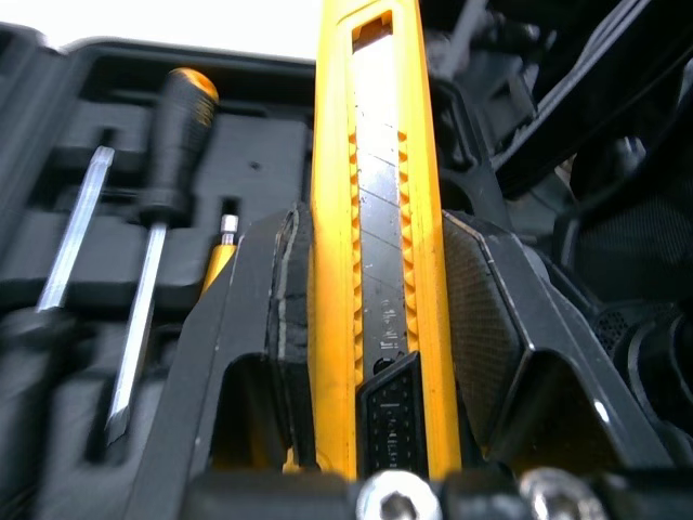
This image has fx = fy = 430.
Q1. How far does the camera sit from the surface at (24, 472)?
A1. 11.0 centimeters.

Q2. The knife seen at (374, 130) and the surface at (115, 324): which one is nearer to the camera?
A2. The knife seen at (374, 130).

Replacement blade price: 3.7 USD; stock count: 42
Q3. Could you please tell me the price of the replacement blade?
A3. 3.7 USD

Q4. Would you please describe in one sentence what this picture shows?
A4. A black gripper holds a yellow utility knife above a dark tool case containing screwdrivers, with a cluttered dark area on the right.

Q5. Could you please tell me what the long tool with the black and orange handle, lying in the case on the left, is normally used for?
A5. It is normally used for turning screws.

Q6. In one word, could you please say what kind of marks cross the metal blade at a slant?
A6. Lines

